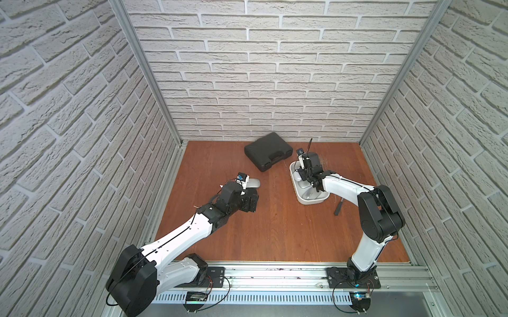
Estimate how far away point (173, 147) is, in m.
1.218
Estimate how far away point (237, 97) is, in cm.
102.7
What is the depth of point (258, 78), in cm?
94.5
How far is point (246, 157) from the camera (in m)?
1.147
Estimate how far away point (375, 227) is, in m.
0.489
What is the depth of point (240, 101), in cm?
104.5
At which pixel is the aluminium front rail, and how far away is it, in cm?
(241, 276), 76.5 cm
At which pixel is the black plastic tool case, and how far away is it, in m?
(264, 152), 1.112 m
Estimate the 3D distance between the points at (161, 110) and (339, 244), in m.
1.116
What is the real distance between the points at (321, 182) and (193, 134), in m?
0.879
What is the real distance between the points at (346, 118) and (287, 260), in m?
0.843
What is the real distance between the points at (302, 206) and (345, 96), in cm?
62.3
